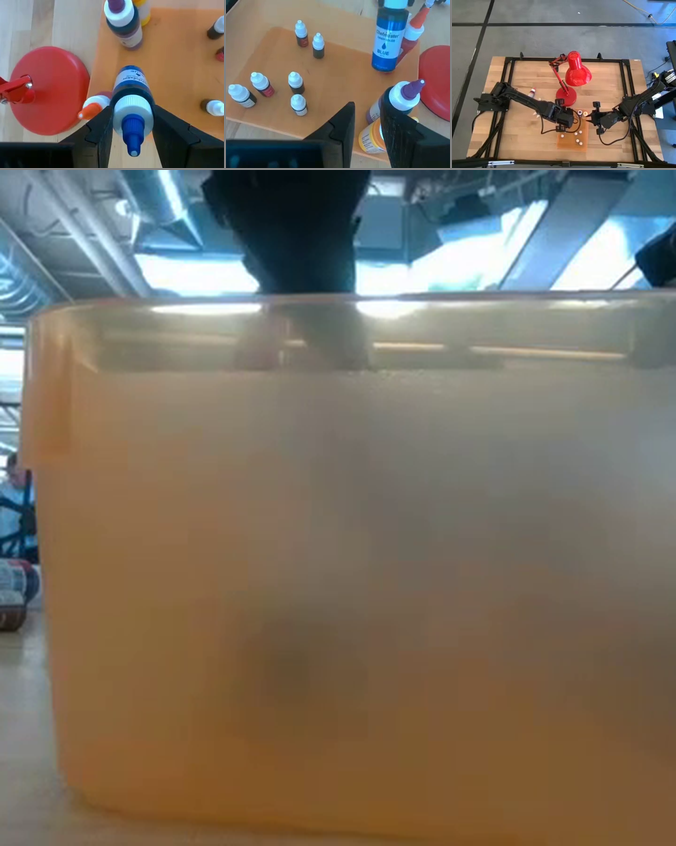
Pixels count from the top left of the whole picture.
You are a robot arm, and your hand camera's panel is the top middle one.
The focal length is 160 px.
How far to the side of the end effector does the purple-tipped bottle seen at (x=403, y=98) lie, in centimetres? Number only. Use signs: + is right.
+3.7

how far do I still have to push forward to be even with the purple-tipped bottle seen at (x=403, y=98)
Use centimetres. Number only.
3.5

